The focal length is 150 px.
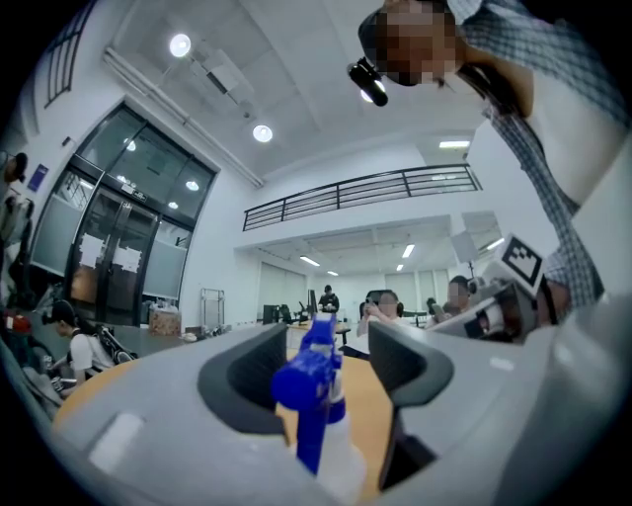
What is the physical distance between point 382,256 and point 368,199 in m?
1.977

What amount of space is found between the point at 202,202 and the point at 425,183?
14.837 ft

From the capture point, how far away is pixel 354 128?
9.261 feet

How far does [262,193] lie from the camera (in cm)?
378.7

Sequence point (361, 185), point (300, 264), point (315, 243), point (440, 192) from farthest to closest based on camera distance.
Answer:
point (300, 264) → point (315, 243) → point (361, 185) → point (440, 192)

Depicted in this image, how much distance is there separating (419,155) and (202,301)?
515.6 cm

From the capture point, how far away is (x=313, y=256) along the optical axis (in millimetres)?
4248

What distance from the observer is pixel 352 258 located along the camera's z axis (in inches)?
165.67

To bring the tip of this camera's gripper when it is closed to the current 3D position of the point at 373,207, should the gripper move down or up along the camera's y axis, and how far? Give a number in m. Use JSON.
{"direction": "up", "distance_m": 0.781}

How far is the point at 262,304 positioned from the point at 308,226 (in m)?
2.535

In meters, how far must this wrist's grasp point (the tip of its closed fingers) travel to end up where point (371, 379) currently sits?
0.458

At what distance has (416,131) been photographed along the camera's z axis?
2.346 m

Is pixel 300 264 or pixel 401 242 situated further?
pixel 300 264

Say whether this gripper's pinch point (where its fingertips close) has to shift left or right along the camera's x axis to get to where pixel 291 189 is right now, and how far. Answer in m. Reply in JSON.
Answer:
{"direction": "left", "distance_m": 0.632}

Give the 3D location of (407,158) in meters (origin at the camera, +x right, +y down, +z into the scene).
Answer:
(1.764, -1.863, 2.408)

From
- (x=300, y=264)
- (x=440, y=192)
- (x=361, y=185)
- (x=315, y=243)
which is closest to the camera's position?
(x=440, y=192)

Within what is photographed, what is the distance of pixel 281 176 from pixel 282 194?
0.710 meters

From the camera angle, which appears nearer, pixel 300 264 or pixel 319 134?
pixel 319 134

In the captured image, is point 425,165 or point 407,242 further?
point 407,242

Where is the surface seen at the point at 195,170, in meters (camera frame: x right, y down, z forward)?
(-2.833, -1.891, 2.593)

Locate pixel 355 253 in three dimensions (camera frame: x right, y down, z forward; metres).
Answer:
(0.993, 0.026, 3.842)

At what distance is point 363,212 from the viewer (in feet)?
7.524

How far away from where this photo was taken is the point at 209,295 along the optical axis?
257.6 centimetres

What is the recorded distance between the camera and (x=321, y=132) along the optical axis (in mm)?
3078

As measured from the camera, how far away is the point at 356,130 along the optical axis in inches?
112.25

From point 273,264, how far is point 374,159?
12.376 ft

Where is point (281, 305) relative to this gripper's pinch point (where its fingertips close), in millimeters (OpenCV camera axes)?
(-1080, 1528, 4092)
